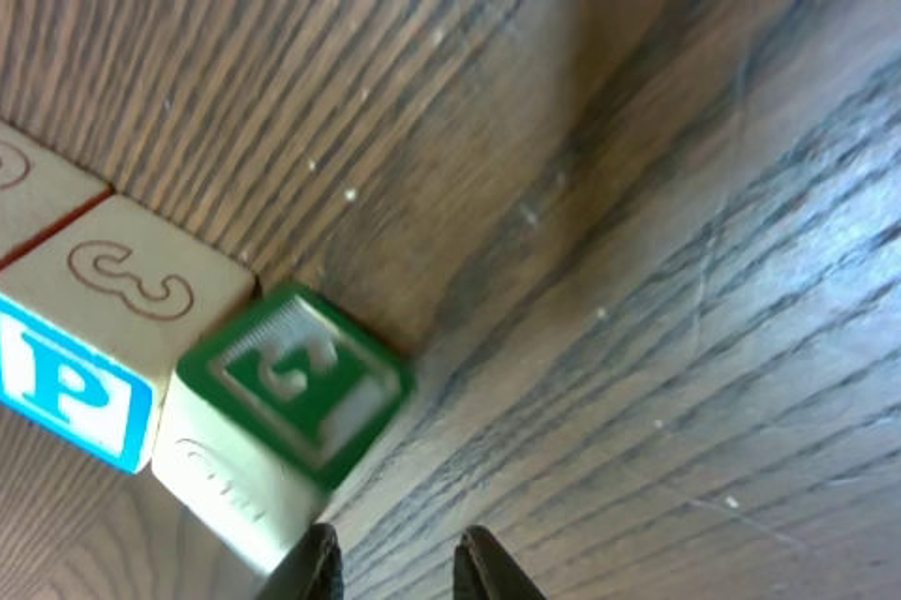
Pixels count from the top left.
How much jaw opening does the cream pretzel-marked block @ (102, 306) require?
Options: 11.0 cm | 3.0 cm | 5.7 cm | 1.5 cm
3.0 cm
